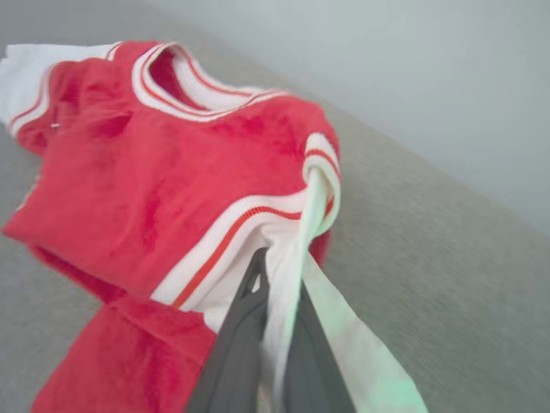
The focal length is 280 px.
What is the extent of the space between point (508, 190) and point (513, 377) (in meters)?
0.24

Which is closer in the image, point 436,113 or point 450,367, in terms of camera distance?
point 450,367

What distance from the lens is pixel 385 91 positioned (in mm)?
342

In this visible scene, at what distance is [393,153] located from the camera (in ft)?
0.85

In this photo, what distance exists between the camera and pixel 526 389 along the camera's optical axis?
6.96 inches

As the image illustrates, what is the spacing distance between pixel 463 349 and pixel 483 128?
0.24 metres

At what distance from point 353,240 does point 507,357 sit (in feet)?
0.41

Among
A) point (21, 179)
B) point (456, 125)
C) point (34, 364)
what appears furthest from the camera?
point (456, 125)

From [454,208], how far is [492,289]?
6.7 centimetres

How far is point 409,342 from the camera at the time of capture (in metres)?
0.18

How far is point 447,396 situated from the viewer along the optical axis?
172mm

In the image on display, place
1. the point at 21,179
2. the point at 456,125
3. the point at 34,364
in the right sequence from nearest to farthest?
1. the point at 34,364
2. the point at 21,179
3. the point at 456,125

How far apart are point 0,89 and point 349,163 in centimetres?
34.4

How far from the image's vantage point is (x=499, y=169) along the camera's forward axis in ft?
1.08

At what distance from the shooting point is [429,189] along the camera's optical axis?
0.798ft

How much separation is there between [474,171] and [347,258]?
0.25m

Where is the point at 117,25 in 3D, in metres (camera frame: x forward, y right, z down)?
(0.342, -0.197, -0.227)

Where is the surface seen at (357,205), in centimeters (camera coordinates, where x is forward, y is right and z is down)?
(23.1, 6.6, 0.0)

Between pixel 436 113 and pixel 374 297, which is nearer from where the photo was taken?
pixel 374 297

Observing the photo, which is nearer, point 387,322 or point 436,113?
point 387,322

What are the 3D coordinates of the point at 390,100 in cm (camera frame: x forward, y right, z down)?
(34.6, 14.0, -12.9)

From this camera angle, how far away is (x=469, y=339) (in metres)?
0.19

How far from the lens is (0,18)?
1.163ft
